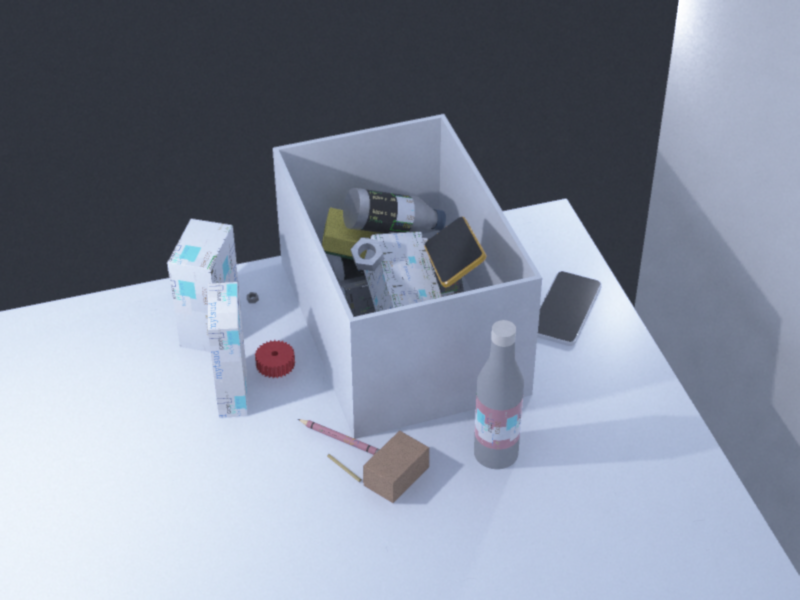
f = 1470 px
Estimate depth: the box at [396, 466].
Options: 1.90 m | 0.56 m | 1.03 m
1.90 m
Judging from the image, how far is the box at [396, 466] from pixel [376, 111]?
Options: 2.25 m | 3.73 m
2.25 m
Which one is closer up, pixel [309, 82] or the bottle at [389, 212]?
Options: the bottle at [389, 212] | pixel [309, 82]
the bottle at [389, 212]
Compute the depth of the pen at [339, 436] in camera coordinates.
Options: 1.08 m | 1.98 m | 3.64 m
1.98 m
Camera distance of pixel [376, 111]?
Options: 12.11 m | 4.03 m | 5.82 m | 8.39 m
4.03 m
